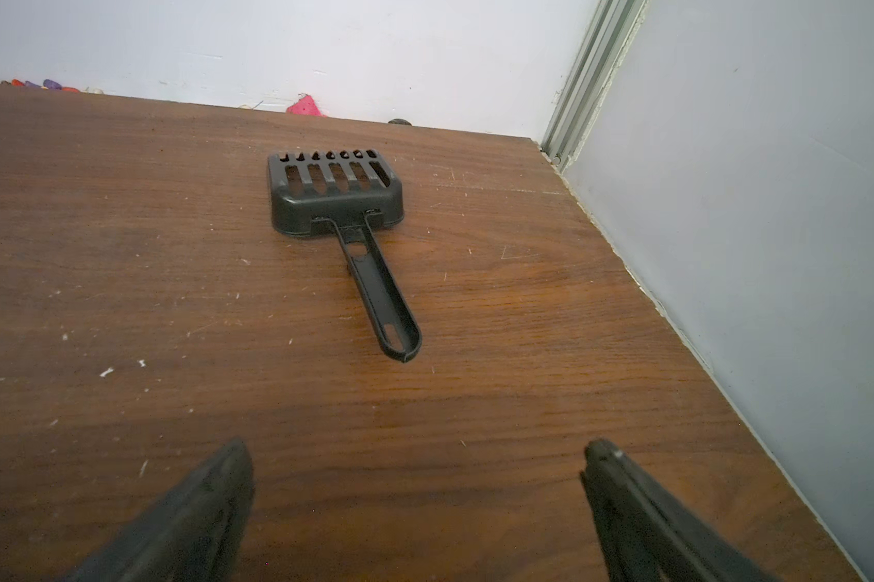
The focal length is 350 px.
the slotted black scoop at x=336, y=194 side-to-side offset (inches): left: 2.3
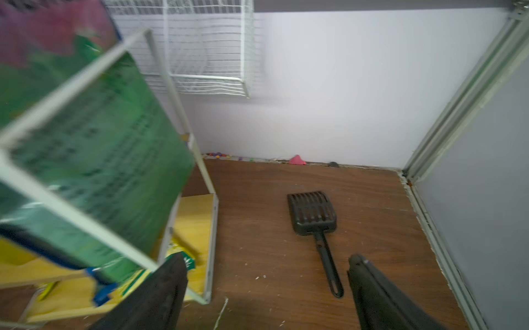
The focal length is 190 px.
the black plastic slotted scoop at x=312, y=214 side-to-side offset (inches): right: 4.0
